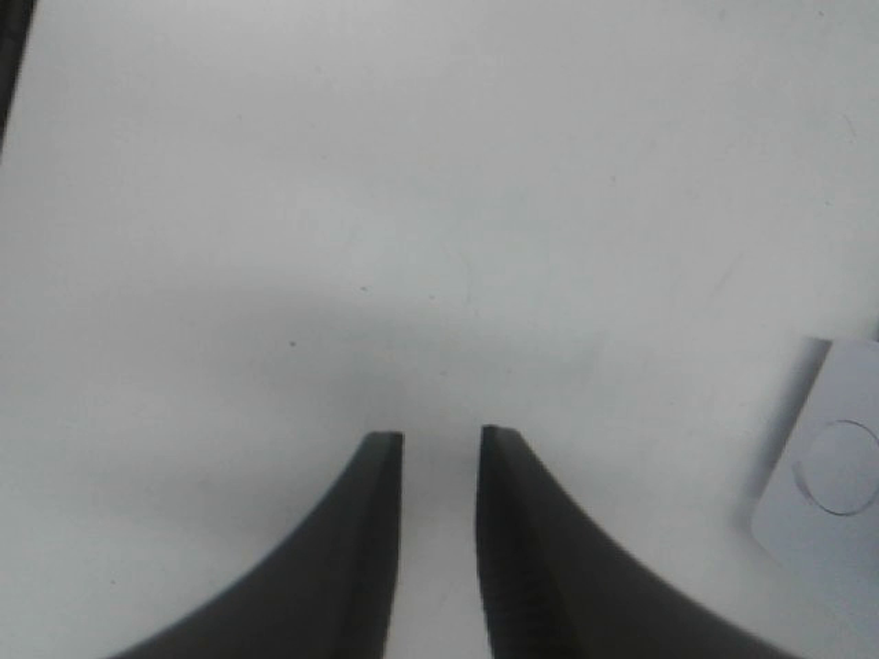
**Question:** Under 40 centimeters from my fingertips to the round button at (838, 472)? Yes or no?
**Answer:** yes

